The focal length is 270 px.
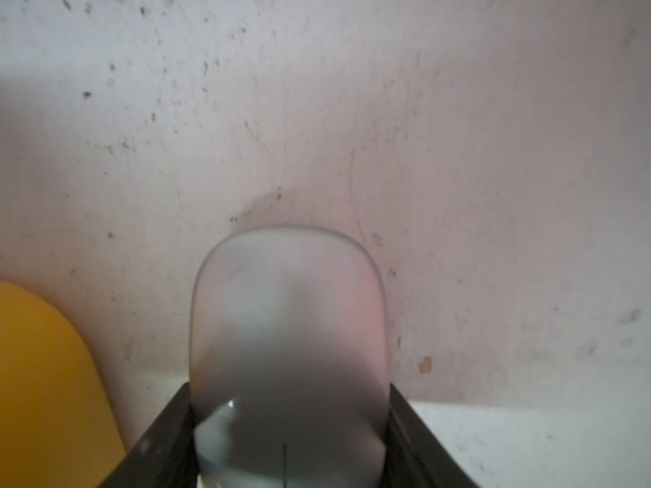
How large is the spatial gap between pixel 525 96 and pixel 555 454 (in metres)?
0.118

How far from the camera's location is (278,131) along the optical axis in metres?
0.084

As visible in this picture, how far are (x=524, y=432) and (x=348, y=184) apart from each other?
4.22 inches

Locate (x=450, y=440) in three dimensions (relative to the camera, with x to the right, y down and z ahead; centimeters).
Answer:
(4.7, 7.0, 11.0)

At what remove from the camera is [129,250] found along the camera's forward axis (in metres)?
0.089

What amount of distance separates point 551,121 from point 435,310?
0.202 ft

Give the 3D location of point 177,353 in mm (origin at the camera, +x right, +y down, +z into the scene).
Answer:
(-57, 39, 99)

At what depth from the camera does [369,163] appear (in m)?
0.087

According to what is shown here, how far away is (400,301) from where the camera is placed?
0.097m

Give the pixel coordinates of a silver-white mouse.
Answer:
(287, 321)

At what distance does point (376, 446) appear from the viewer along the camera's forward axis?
0.266 feet

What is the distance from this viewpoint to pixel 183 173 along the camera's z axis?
8.5 cm

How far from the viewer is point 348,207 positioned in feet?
0.295

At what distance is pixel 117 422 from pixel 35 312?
5.5 cm

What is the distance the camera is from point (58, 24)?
0.074 metres
